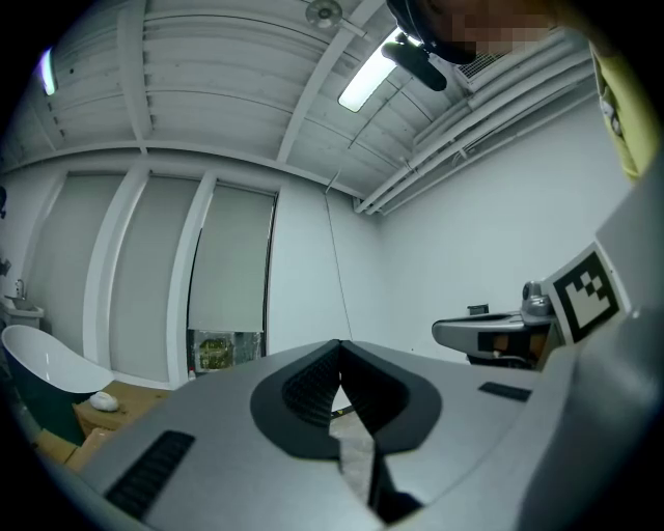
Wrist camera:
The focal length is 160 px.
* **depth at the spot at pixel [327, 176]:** 180.9 centimetres
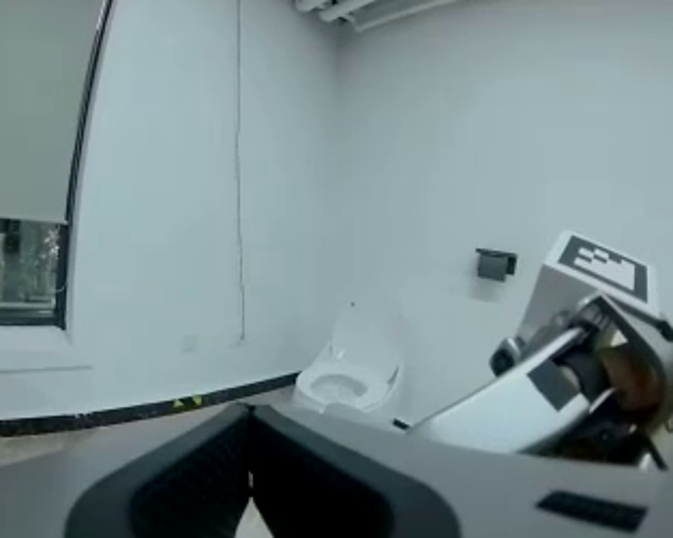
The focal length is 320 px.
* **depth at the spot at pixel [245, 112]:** 156.7 centimetres
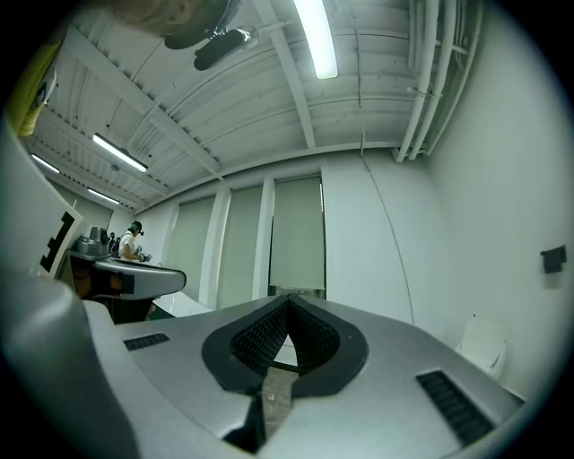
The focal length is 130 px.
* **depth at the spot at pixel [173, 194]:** 262.2 centimetres
